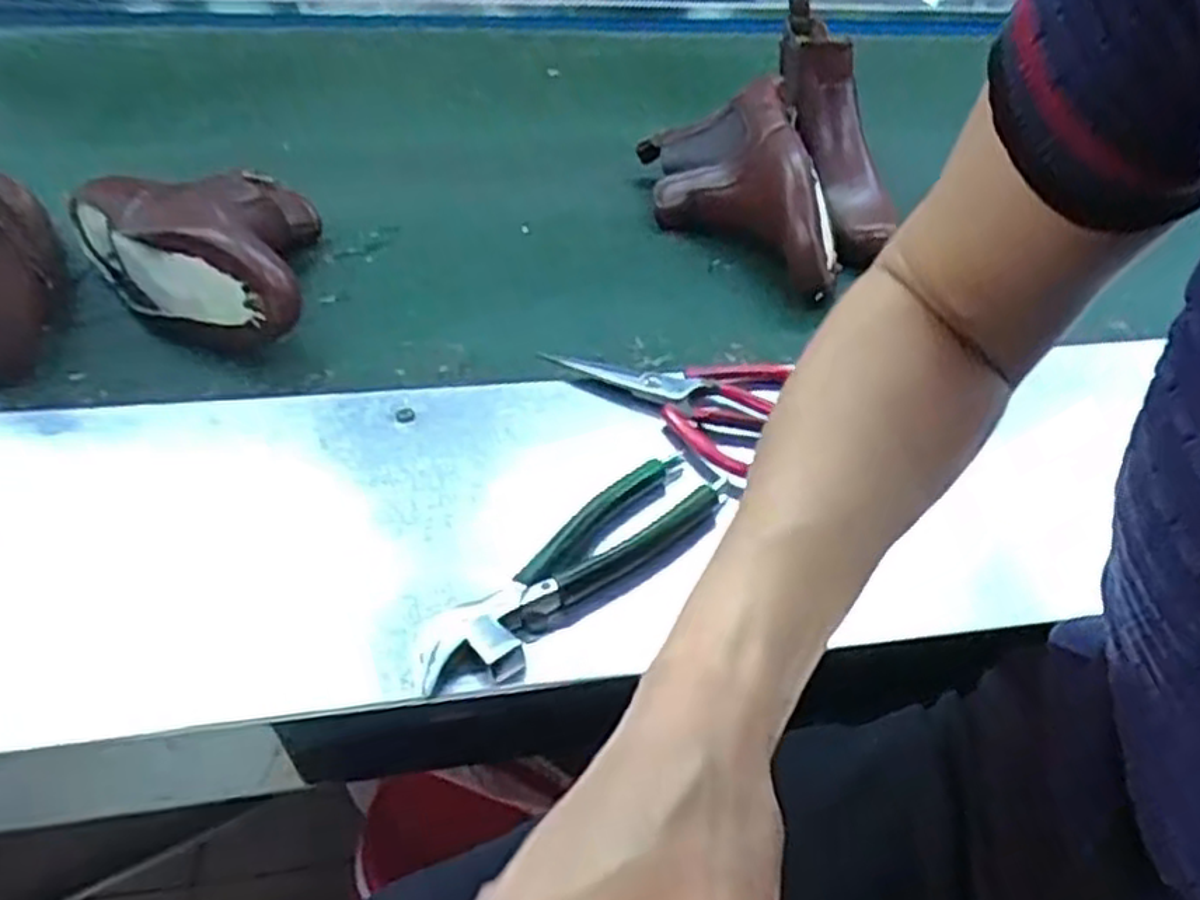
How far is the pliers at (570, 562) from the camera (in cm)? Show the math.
Opposite edges: (425, 697), (718, 479)
Physical size across the view ≈ 18.4 cm
Size in the image = √((718 − 425)² + (697 − 479)²) = 365 px
Focal length ≈ 920 px
Distance from the camera = focal length × physical size ÷ size in the image = 920 × 18.4 ÷ 365 = 46.4 cm
